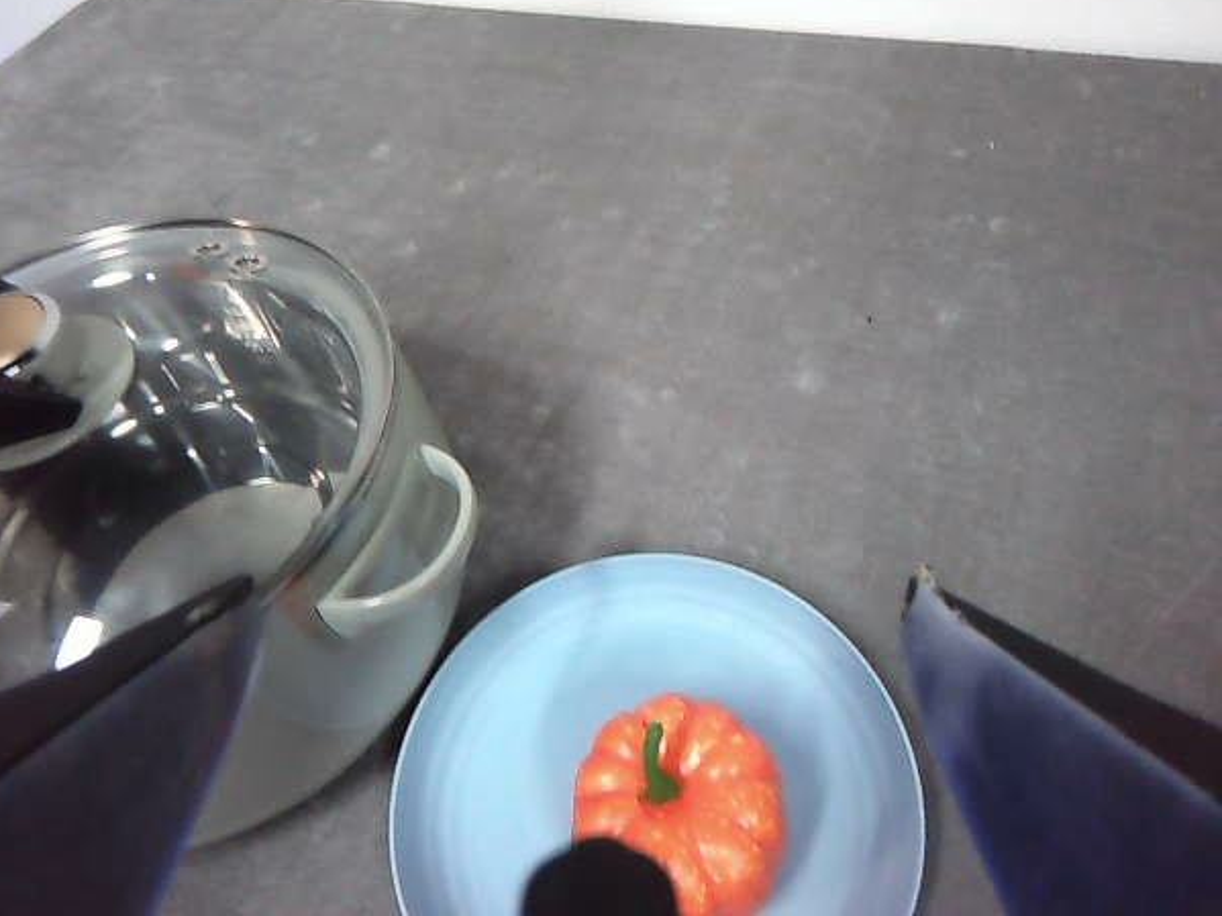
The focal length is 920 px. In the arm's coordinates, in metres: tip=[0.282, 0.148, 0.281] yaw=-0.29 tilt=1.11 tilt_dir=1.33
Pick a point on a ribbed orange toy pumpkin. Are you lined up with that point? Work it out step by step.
Ribbed orange toy pumpkin: pixel (680, 782)
Going straight down, the gripper lands at: (627, 870)
Gap right in the image ≈ 0.015 m
Gap up in the image ≈ 0.050 m
Image right, in the arm's axes = (cos(yaw), sin(yaw)) = (cos(-0.29), sin(-0.29)) = (0.958, -0.286)
Image up, in the arm's axes = (-sin(yaw), cos(yaw)) = (0.286, 0.958)
Move = gap right × image right + gap up × image up = 0.015 × (0.958, -0.286) + 0.050 × (0.286, 0.958) = (0.029, 0.044) m
New position = tip + move = (0.282, 0.148) + (0.029, 0.044) = (0.311, 0.192) m
Distance to move = √(0.029² + 0.044²) = 0.053 m
Lined up (within 0.02 m)? 0.053 ≥ 0.02, so no
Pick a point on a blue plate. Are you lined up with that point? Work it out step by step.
Blue plate: pixel (617, 631)
Going straight down, the gripper lands at: (627, 870)
Gap right in the image ≈ -0.007 m
Gap up in the image ≈ 0.136 m
Image right, in the arm's axes = (cos(yaw), sin(yaw)) = (cos(-0.29), sin(-0.29)) = (0.958, -0.286)
Image up, in the arm's axes = (-sin(yaw), cos(yaw)) = (0.286, 0.958)
Move = gap right × image right + gap up × image up = -0.007 × (0.958, -0.286) + 0.136 × (0.286, 0.958) = (0.032, 0.132) m
New position = tip + move = (0.282, 0.148) + (0.032, 0.132) = (0.314, 0.280) m
Distance to move = √(0.032² + 0.132²) = 0.136 m
Lined up (within 0.02 m)? 0.136 ≥ 0.02, so no
